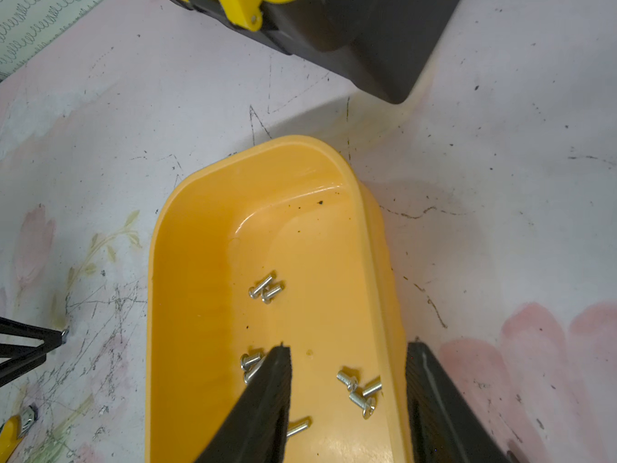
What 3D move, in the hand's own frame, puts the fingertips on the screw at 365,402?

Right 0.5 in, then down 4.2 in, then forward 2.0 in.

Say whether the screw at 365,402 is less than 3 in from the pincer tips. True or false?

False.

